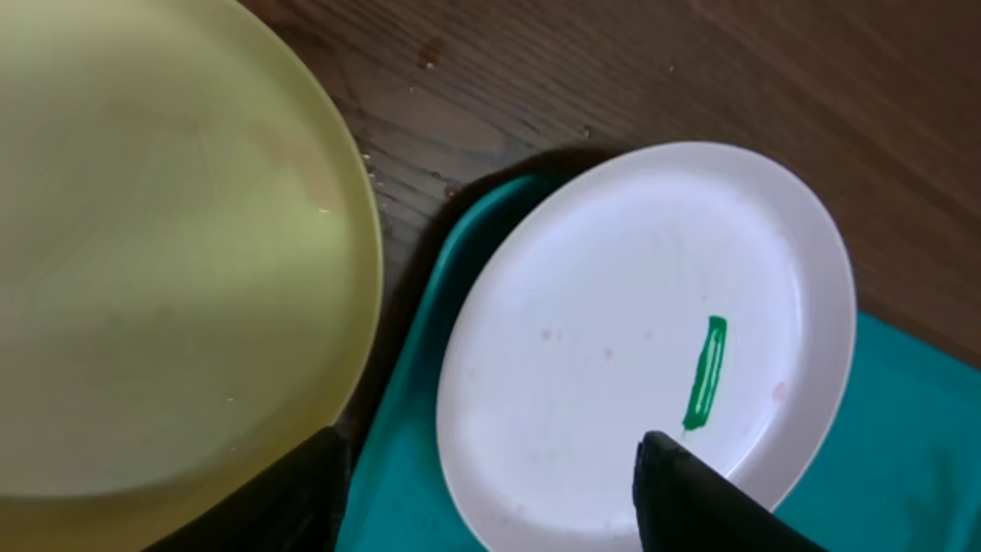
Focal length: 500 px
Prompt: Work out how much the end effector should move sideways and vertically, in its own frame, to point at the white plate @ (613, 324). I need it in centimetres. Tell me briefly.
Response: Shift 5.3 centimetres right and 4.1 centimetres down.

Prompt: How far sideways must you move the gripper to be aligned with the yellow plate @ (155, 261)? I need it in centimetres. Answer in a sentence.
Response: The horizontal offset in the image from the tool tip to the yellow plate @ (155, 261) is 11.2 centimetres left.

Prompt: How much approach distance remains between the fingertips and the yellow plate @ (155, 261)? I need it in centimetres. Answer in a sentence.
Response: Depth-wise, along the approach, the yellow plate @ (155, 261) lies in front of the fingers by 7.9 centimetres.

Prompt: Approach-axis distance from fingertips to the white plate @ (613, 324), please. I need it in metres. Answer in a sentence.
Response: The approach-axis offset between the TCP and the white plate @ (613, 324) is 0.115 metres.

